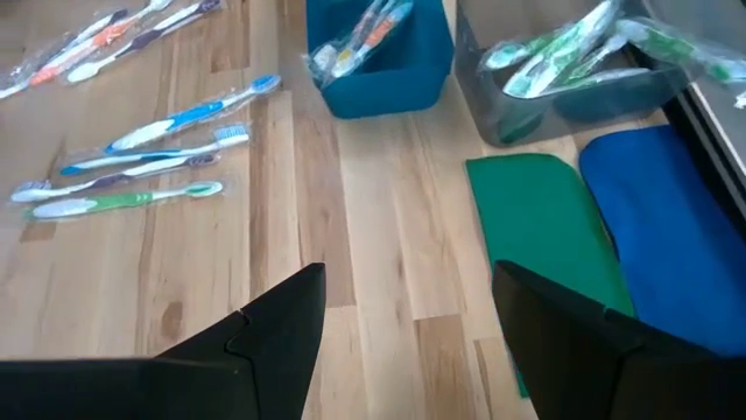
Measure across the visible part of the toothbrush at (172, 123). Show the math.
Actual span ~ 18.7 cm
Edge pixels: (105, 153), (280, 78)
Span in the image = sqrt((280 - 105)**2 + (153 - 78)**2) = 190 px
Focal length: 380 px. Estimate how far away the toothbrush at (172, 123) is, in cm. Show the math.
Depth = focal length * actual span / span in the image = 380 * 18.7 / 190 = 37.4 cm
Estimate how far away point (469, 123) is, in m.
0.37
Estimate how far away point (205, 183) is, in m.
0.36
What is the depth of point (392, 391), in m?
0.28
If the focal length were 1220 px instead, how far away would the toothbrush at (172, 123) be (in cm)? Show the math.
Depth = focal length * actual span / span in the image = 1220 * 18.7 / 190 = 120.1 cm
